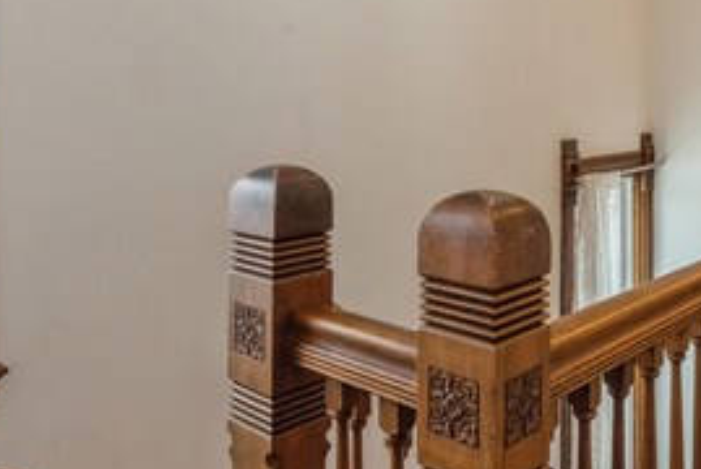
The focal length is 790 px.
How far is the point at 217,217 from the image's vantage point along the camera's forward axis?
2.37 m

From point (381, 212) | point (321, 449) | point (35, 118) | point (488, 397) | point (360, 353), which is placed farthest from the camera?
point (381, 212)

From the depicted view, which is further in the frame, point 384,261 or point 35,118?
point 384,261

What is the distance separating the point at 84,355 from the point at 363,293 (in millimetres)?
1027

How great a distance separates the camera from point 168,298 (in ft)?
7.50

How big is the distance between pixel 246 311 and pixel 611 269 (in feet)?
10.7

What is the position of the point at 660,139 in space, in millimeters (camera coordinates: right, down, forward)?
(1733, -529, 4208)

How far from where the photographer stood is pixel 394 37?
9.31ft

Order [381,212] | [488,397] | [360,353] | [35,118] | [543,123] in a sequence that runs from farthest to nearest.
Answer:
1. [543,123]
2. [381,212]
3. [35,118]
4. [360,353]
5. [488,397]

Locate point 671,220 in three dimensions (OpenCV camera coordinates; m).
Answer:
(1.78, -0.08, 4.25)

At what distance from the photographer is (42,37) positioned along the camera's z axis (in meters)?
1.97

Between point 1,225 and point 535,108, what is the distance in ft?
7.72

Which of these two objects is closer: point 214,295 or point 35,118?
point 35,118

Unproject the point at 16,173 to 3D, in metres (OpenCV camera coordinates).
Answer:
(-0.79, -0.16, 1.97)

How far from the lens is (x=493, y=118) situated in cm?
330

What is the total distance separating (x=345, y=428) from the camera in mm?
1179

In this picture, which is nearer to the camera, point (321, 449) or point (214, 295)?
point (321, 449)

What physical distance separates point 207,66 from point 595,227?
2.40m

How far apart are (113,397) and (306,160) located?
2.97 ft

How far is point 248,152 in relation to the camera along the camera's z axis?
244cm

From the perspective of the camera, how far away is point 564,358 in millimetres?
1014

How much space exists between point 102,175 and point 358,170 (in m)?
0.94

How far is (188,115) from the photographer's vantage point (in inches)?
89.2
